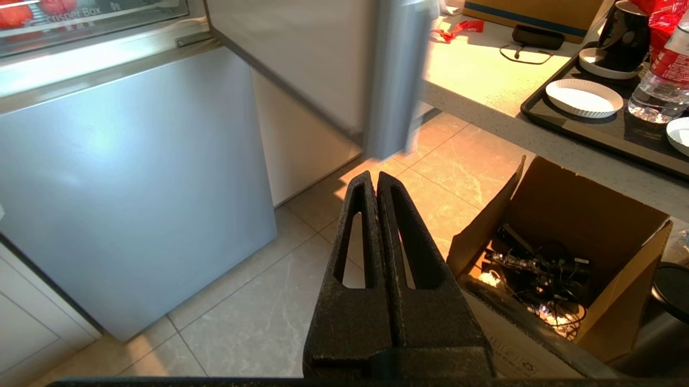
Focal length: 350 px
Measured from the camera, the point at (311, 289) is 125 cm away.
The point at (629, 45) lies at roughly 59 cm from the camera.
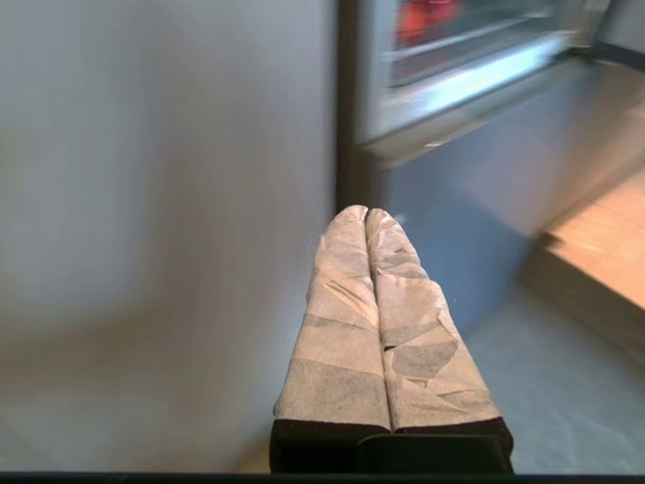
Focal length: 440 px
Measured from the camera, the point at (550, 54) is 86 cm away.
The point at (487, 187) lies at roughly 85 cm from the camera.
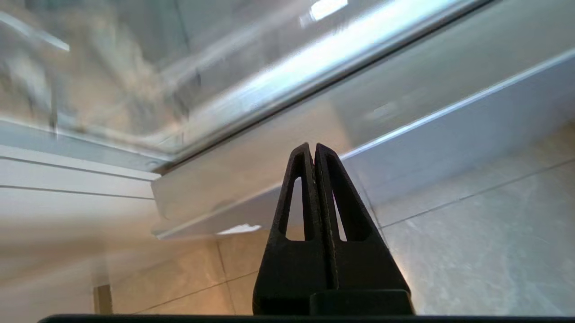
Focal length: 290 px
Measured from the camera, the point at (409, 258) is 91 cm away.
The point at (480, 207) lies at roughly 86 cm from the camera.
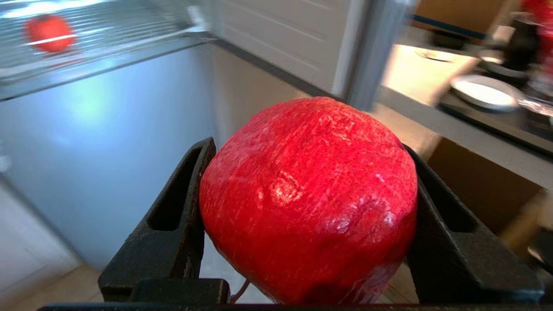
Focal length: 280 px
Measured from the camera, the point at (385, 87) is 55 cm away.
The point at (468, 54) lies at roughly 68 cm from the camera.
